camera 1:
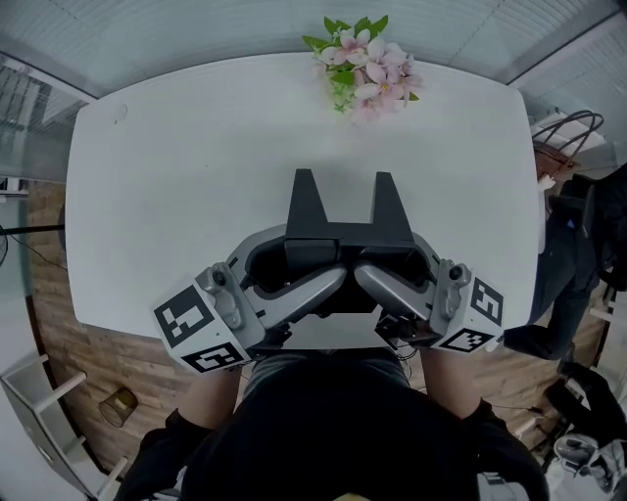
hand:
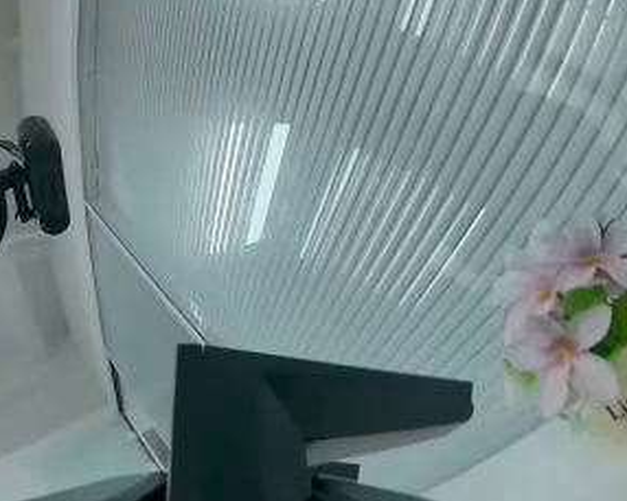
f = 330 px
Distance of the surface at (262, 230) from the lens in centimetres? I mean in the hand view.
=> 66.1
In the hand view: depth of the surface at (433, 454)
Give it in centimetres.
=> 50.9
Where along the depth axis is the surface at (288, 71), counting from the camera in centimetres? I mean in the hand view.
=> 53.5
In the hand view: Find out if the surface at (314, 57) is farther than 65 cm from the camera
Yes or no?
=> No
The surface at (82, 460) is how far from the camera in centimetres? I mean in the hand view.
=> 196.0
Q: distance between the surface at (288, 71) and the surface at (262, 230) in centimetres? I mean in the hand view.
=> 29.4
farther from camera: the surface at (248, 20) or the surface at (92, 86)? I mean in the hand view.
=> surface at (92, 86)
